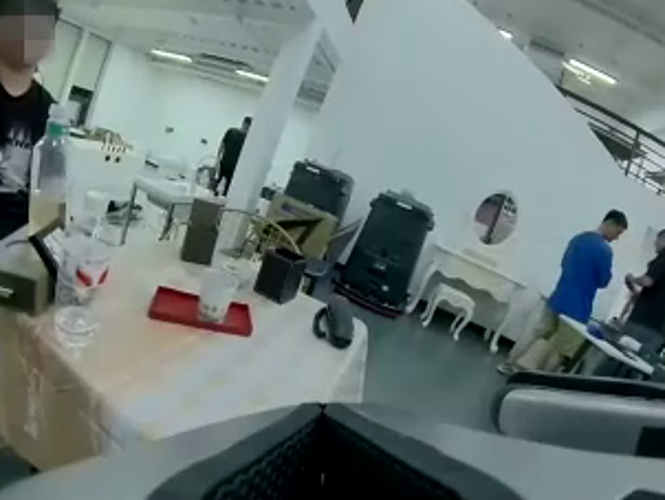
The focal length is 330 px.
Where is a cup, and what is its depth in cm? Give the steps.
Pixel: (219, 283)
Edge pixels: (207, 322), (224, 270)
Apparent size = √((224 − 207)² + (322 − 270)²) = 55 px
Physical size ≈ 10.5 cm
Distance from the camera = focal length × physical size ÷ apparent size = 330 × 10.5 ÷ 55 = 63.0 cm
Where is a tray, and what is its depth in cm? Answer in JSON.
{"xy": [175, 307], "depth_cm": 60.6}
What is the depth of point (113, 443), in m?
0.341
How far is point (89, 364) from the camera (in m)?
0.386
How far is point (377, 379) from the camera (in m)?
1.906
